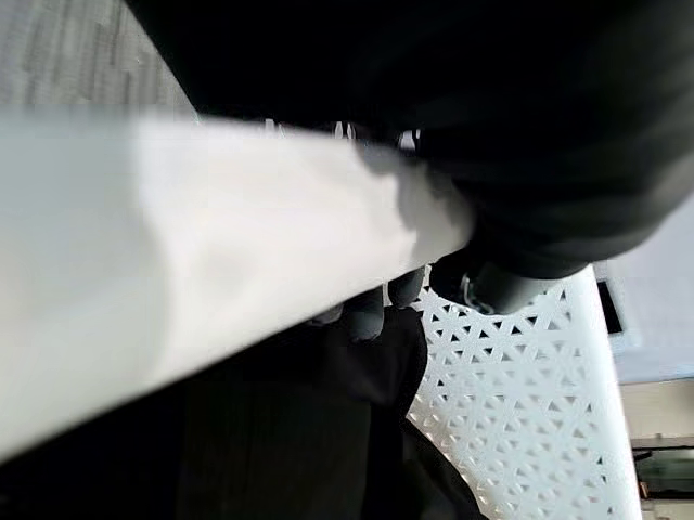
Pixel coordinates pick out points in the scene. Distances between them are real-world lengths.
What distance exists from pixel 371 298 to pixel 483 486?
8.16 inches

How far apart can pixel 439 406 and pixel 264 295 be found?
238 millimetres

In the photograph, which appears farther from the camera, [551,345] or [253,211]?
[551,345]

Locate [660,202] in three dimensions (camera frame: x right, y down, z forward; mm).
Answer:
(51, -13, 56)

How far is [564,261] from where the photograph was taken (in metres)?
0.07

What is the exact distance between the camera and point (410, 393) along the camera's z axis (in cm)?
21.2

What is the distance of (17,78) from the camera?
0.59 metres

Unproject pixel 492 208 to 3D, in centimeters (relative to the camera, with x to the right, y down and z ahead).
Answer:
(2.8, -1.4, 6.9)

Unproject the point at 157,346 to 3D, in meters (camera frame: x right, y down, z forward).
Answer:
(-0.028, 0.010, 0.049)

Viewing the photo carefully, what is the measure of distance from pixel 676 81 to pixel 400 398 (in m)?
0.18

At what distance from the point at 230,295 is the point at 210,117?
0.04 m

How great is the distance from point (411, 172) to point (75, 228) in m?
0.07

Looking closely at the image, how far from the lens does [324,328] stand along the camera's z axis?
0.464 feet

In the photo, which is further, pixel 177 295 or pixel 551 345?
pixel 551 345

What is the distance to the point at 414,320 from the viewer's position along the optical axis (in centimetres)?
22.9

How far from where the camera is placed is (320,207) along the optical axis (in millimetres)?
64

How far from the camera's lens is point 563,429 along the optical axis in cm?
20.8

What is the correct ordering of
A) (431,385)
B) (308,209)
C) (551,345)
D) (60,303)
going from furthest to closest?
1. (431,385)
2. (551,345)
3. (308,209)
4. (60,303)

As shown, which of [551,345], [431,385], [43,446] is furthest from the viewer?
[431,385]

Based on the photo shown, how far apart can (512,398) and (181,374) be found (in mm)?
221

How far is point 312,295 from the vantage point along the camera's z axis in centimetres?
7.0

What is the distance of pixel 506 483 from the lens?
23.9 centimetres

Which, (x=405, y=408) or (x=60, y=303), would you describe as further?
(x=405, y=408)
